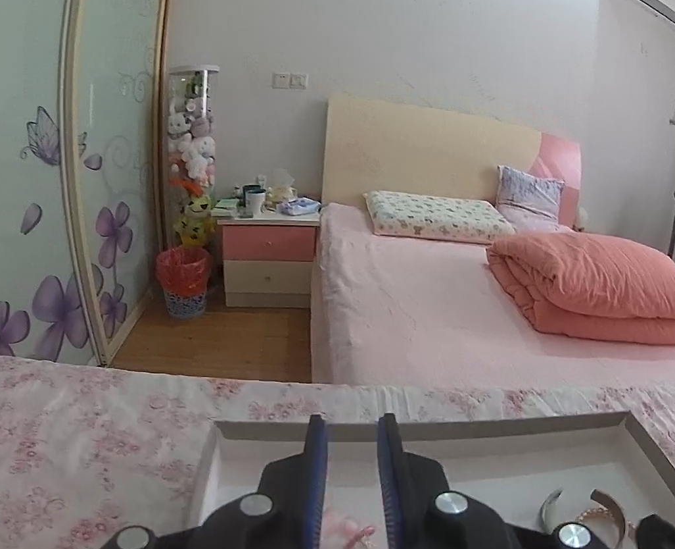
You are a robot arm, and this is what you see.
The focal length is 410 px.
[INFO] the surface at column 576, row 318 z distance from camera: 1.01 m
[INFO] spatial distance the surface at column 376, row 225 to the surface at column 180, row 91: 1.15 m
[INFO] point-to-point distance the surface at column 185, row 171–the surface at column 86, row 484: 1.84 m
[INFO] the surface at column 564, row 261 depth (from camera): 1.03 m
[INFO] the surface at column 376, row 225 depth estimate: 1.69 m
